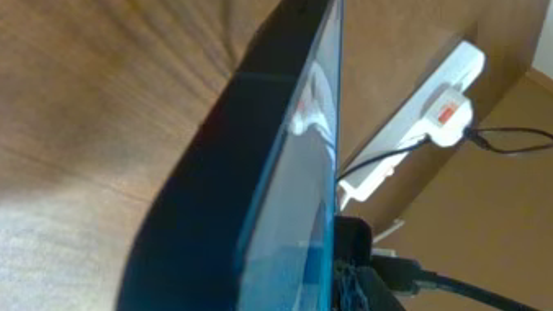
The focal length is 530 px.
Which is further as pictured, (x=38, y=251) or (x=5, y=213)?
(x=38, y=251)

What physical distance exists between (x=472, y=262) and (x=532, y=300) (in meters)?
0.104

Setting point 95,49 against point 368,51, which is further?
point 368,51

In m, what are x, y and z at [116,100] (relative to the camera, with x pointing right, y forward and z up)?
(-0.075, 0.255, 0.026)

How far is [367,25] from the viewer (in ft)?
1.234

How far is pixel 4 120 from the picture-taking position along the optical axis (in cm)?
21.9

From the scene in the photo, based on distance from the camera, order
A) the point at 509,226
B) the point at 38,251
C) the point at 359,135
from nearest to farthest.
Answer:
the point at 38,251, the point at 359,135, the point at 509,226

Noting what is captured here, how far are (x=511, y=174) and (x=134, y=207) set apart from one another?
748mm

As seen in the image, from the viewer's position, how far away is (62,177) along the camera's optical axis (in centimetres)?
26.7

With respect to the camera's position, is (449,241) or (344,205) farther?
(449,241)

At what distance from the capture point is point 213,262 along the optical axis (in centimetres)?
5.3

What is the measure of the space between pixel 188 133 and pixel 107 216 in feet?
0.216

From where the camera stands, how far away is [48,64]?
21.5cm

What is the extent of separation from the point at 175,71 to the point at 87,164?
2.51 inches

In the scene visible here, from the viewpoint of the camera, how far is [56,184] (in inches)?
10.46

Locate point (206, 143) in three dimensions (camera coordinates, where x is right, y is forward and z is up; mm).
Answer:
(-8, 66, 2)

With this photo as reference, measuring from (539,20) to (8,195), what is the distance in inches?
28.93

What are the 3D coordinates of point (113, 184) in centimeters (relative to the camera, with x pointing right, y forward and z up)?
(-8.8, 29.8, -1.5)

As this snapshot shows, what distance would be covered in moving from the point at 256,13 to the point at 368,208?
493 mm

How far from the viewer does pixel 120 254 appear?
35.2cm

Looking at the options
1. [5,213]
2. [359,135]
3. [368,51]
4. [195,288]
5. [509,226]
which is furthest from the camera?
[509,226]

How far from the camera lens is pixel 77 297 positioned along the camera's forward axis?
35.0 cm

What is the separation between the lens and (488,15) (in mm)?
560
